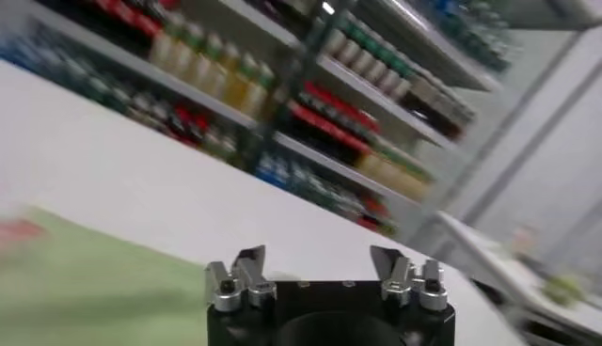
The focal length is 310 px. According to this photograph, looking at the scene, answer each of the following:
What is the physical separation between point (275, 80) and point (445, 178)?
993mm

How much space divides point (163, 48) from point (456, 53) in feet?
4.019

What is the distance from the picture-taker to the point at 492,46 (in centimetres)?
145.0

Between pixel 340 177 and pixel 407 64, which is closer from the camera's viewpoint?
pixel 407 64

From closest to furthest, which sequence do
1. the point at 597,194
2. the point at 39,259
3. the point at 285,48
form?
the point at 39,259
the point at 285,48
the point at 597,194

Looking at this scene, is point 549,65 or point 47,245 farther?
point 549,65

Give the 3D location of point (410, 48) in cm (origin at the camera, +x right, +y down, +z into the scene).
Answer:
(54.6, -64.6, 153.9)

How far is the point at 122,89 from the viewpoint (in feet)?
3.850

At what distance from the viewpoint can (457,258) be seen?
2.704 meters

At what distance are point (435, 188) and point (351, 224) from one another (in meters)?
1.111

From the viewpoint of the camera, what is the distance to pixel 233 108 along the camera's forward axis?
48.49 inches

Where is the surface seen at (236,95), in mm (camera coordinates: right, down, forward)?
(-254, -326, 1222)

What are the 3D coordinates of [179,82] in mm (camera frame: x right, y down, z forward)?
(-441, -347, 1119)

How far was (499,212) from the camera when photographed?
8.824ft

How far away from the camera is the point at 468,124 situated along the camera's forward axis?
5.060ft

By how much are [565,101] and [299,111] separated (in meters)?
2.302

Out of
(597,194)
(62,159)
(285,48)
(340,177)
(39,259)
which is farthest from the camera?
(597,194)

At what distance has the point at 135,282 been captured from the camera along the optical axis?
0.883 feet

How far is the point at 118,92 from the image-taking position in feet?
3.709

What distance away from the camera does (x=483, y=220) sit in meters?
2.689

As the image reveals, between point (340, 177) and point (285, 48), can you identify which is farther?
point (340, 177)

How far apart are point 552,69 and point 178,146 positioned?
64.12 inches

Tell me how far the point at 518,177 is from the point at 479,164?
1.470 metres
